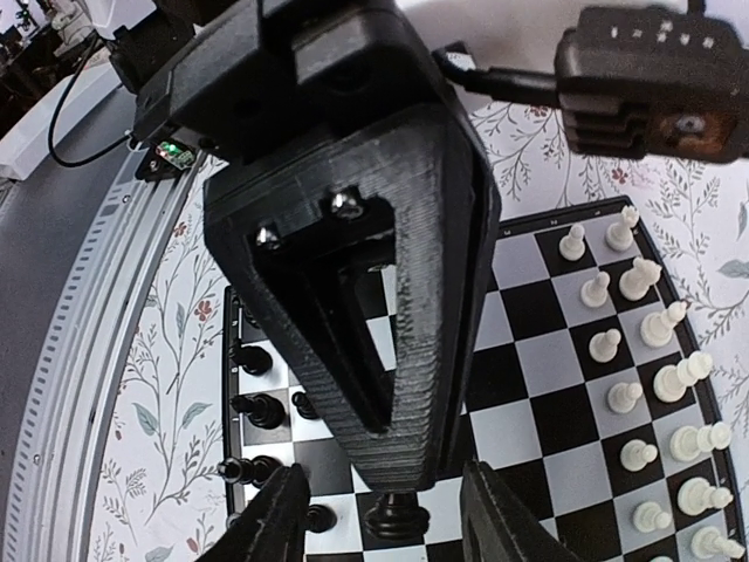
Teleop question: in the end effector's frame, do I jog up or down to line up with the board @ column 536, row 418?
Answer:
Down
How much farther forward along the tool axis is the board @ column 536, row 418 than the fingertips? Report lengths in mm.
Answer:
72 mm
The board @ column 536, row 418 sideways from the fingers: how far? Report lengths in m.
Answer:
Right 0.080 m
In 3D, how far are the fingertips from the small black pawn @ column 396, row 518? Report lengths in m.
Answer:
0.011 m
